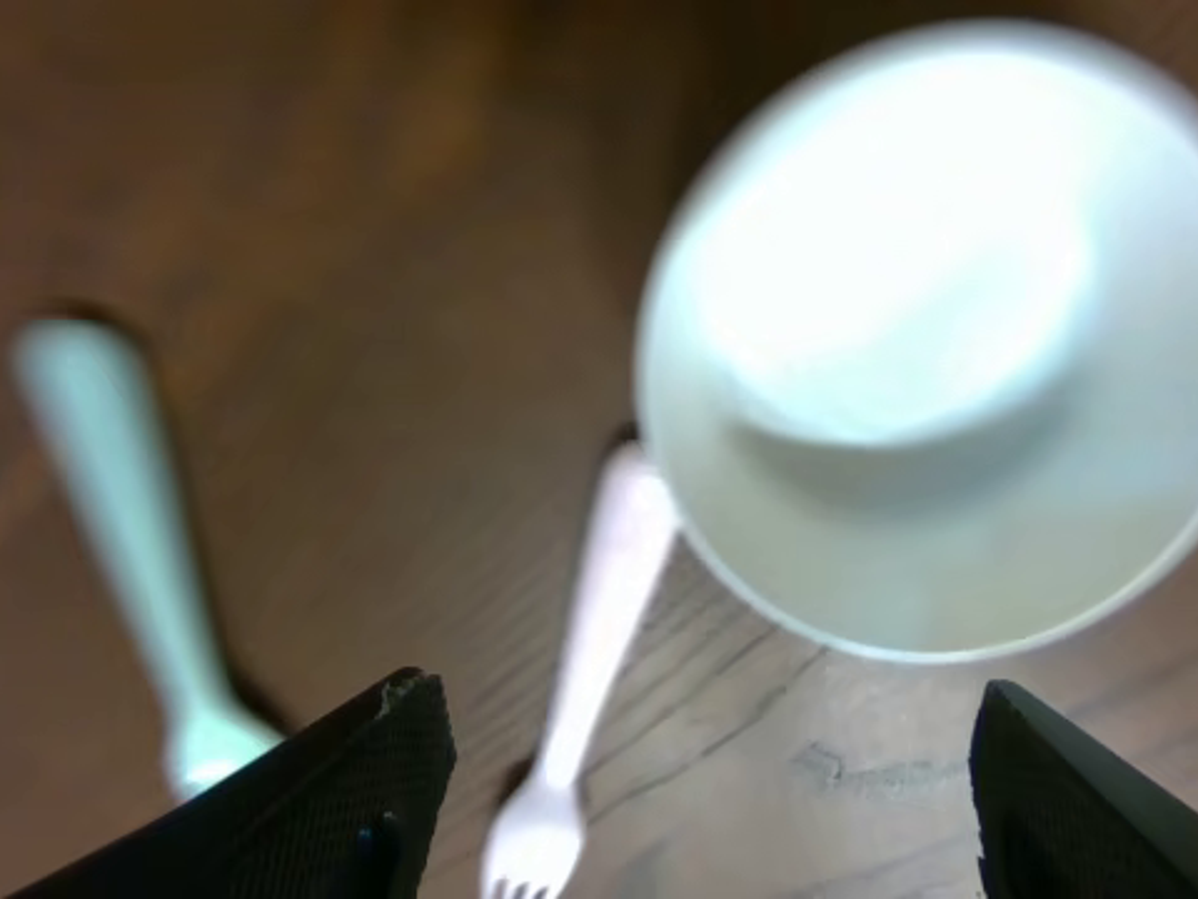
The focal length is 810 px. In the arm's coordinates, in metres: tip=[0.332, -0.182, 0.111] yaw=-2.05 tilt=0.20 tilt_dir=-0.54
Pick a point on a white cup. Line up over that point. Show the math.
White cup: at (964, 323)
Going straight down, the gripper lands at: (696, 543)
Gap right in the picture ~ 0.064 m
Gap up in the picture ~ 0.041 m
Picture right, in the arm's axes = (cos(yaw), sin(yaw)) = (cos(-2.05), sin(-2.05)) = (-0.461, -0.887)
Picture up, in the arm's axes = (-sin(yaw), cos(yaw)) = (0.887, -0.461)
Move = gap right * picture right + gap up * picture up = 0.064 * (-0.461, -0.887) + 0.041 * (0.887, -0.461) = (0.007, -0.076) m
Target = tip + move = (0.332, -0.182) + (0.007, -0.076) = (0.339, -0.258) m
Length of the move = sqrt(0.007**2 + (-0.076)**2) = 0.076 m
Lined up before the move (within 0.02 m)? 0.076 >= 0.02, so no
